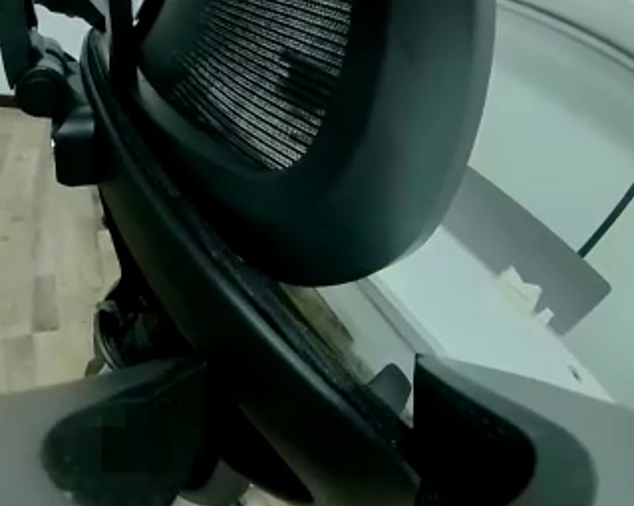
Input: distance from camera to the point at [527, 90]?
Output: 1218 millimeters
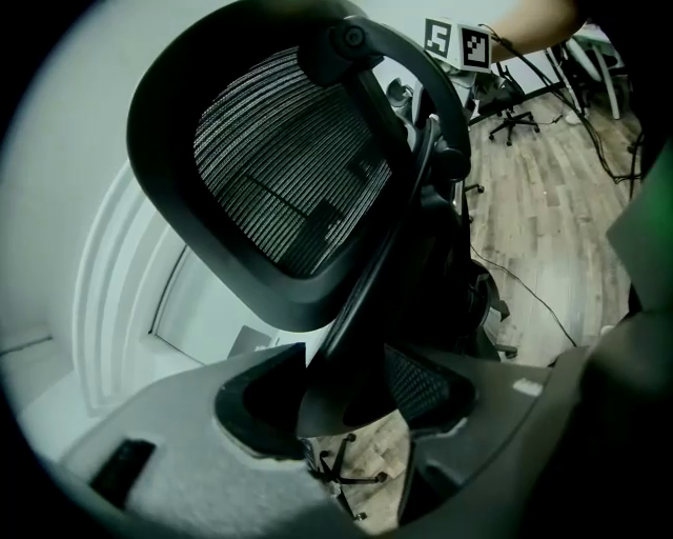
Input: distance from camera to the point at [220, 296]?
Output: 1424 millimeters
